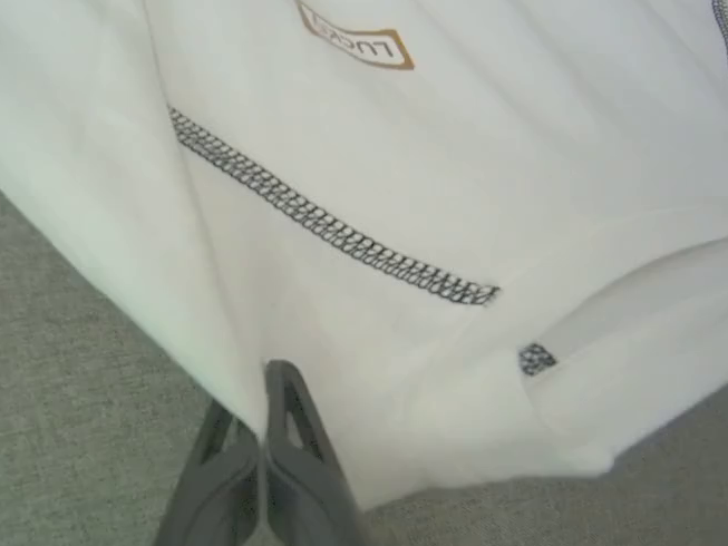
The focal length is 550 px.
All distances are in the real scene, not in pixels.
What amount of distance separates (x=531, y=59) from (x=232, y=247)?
0.528 ft

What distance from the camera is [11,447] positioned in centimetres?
11.5

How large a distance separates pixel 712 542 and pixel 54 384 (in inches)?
8.93

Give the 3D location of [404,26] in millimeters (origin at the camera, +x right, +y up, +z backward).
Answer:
(15, 98, -233)

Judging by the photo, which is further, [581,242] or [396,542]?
[581,242]

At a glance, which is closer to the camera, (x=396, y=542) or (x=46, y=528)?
(x=46, y=528)

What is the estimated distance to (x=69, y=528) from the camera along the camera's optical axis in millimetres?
113

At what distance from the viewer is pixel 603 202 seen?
0.221m

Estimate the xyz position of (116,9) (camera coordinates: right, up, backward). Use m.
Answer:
(-0.075, 0.080, -0.164)

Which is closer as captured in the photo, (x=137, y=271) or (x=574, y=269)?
(x=137, y=271)

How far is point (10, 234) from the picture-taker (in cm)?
13.6

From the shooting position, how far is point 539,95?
0.240 metres

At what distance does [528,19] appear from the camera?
265mm

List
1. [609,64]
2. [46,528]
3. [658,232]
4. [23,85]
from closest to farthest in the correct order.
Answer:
1. [46,528]
2. [23,85]
3. [658,232]
4. [609,64]

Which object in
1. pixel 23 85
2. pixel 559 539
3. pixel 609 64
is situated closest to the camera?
pixel 23 85

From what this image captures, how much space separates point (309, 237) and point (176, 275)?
5.6 centimetres

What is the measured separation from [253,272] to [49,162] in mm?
60

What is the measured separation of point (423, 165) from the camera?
0.199 meters

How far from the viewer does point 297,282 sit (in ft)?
0.530

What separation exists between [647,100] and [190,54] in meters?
0.202

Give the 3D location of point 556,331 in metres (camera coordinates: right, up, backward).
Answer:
(0.062, -0.019, -0.185)

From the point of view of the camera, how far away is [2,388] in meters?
0.119

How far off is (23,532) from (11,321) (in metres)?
0.052
